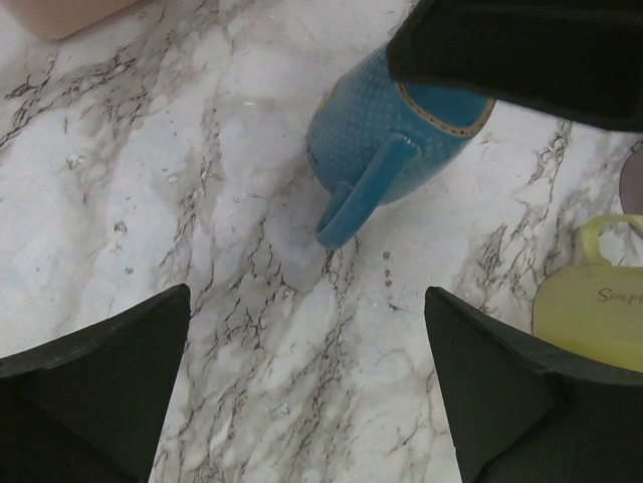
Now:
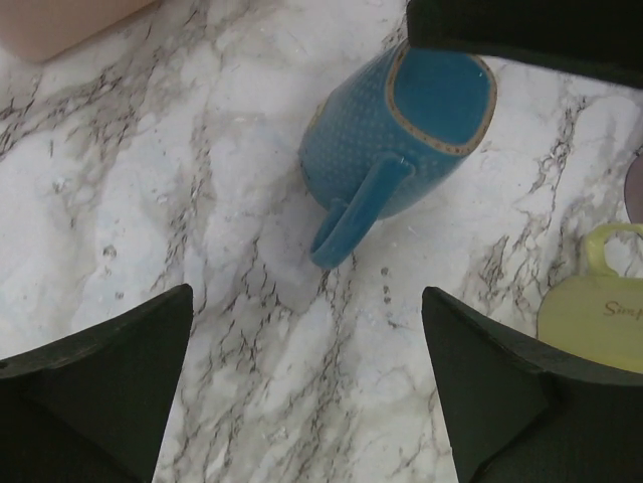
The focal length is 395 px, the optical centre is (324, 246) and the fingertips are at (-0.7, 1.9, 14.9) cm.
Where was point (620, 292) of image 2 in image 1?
[613, 279]
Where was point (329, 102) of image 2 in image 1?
[337, 87]
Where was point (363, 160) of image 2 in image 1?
[370, 142]
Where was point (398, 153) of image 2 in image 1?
[405, 134]
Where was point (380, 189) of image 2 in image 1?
[385, 169]
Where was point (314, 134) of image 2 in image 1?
[323, 118]
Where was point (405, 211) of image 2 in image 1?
[407, 197]
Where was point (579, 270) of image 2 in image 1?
[574, 260]
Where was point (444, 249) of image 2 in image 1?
[444, 235]
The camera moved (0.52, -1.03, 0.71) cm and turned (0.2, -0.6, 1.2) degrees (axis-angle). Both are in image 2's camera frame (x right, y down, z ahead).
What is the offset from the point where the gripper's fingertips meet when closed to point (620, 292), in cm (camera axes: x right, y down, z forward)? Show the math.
Match in image 1: (613, 279)
Lens distortion: small
Without the rotation = (613, 279) rotated by (-0.2, 0.6, -1.2) degrees = (620, 274)
Shift in y = 274 - 292 = -18 px
Pixels from centre = 274 - 246 = 28 px
Depth = (focal length × move down - pixels from centre × move ahead) / shift = (395 × (-1.03) - 28 × 0.71) / (-18) = (-406.85 - 19.88) / (-18) = -426.73 / (-18) = 23.7 cm
Right of the camera ≈ 18.0 cm
Down from the camera ≈ 2.8 cm
From the fingertips = (right, down, depth) - fingertips = (18.0, 2.8, 23.7) - (-0.7, 1.9, 14.9) = (18.7, 0.9, 8.8) cm
Is that point where the fingertips would close? no
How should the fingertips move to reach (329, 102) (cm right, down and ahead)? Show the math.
Match in image 1: (337, 87)
Lens distortion: small
Without the rotation = (337, 87) rotated by (-0.2, 0.6, -1.2) degrees = (338, 88)
Shift in y = 88 - 102 = -14 px
Pixels from centre = 88 - 246 = -158 px
Depth = (focal length × move down - pixels from centre × move ahead) / shift = (395 × (-1.03) - (-158) × 0.71) / (-14) = (-406.85 - (-112.18)) / (-14) = -294.67 / (-14) = 21.0 cm
Right of the camera = (x - centre x) × depth / focal length = (329 - 324) × 21.0 / 395 = 0.3 cm
Down from the camera = (y - centre y) × depth / focal length = (102 - 246) × 21.0 / 395 = -7.7 cm
From the fingertips = (right, down, depth) - fingertips = (0.3, -7.7, 21.0) - (-0.7, 1.9, 14.9) = (1.0, -9.6, 6.1) cm
Is that point where the fingertips would close? no
